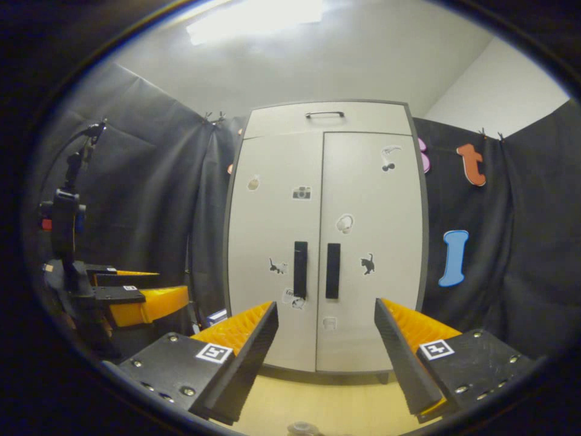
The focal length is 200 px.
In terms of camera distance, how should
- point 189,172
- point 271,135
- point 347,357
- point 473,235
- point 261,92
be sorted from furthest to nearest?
point 261,92 → point 189,172 → point 473,235 → point 271,135 → point 347,357

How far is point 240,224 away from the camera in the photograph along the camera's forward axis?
1.648ft

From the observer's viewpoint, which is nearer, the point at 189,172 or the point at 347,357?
the point at 347,357

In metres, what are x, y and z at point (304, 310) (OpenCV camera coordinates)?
(0.027, 0.253, 0.420)

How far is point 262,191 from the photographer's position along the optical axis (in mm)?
498

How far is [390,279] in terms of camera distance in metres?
0.382

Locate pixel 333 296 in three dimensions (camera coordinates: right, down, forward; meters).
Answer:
(0.092, 0.202, 0.396)

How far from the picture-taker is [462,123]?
38.48 inches

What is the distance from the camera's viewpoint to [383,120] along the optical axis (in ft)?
1.483

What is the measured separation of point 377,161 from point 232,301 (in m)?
0.575

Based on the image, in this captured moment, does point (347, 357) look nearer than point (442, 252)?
Yes

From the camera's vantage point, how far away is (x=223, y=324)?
4.24 inches

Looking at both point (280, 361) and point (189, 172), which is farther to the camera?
point (189, 172)

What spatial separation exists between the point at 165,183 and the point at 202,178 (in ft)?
0.796

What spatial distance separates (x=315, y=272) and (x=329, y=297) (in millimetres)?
75

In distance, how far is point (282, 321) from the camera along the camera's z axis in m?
0.433

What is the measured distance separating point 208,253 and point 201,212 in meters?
0.237

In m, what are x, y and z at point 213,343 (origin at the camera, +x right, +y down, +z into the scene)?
(-0.048, 0.080, 0.083)

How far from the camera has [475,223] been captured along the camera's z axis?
0.611 metres

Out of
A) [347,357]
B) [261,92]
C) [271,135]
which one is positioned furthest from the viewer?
[261,92]

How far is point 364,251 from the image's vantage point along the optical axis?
0.408m

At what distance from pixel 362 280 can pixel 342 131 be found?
0.450 metres

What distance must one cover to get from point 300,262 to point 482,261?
3.070 ft
